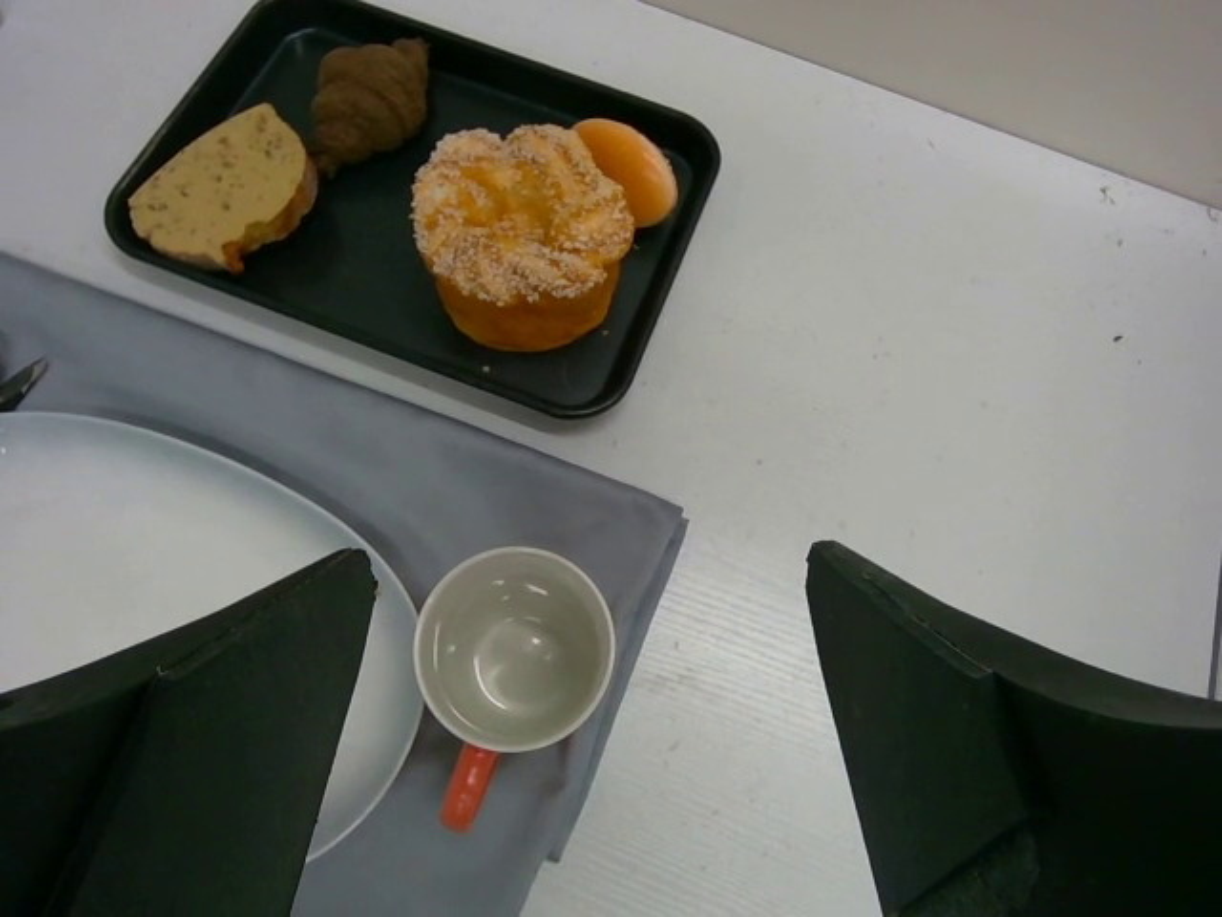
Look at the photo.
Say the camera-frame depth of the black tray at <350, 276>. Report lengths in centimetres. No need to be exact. In camera coordinates, the black tray at <350, 276> has a depth of 47 centimetres.
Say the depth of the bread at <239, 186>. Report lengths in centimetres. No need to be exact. In camera coordinates, the bread at <239, 186> has a depth of 45 centimetres.
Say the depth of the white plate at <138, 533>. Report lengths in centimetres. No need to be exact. In camera coordinates, the white plate at <138, 533> has a depth of 40 centimetres.
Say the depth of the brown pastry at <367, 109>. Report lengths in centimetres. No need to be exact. In camera coordinates, the brown pastry at <367, 109> has a depth of 47 centimetres.
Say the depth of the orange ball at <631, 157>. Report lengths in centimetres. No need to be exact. In camera coordinates, the orange ball at <631, 157> has a depth of 46 centimetres.
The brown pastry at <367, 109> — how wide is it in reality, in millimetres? From the image, the width of the brown pastry at <367, 109> is estimated at 70 millimetres.
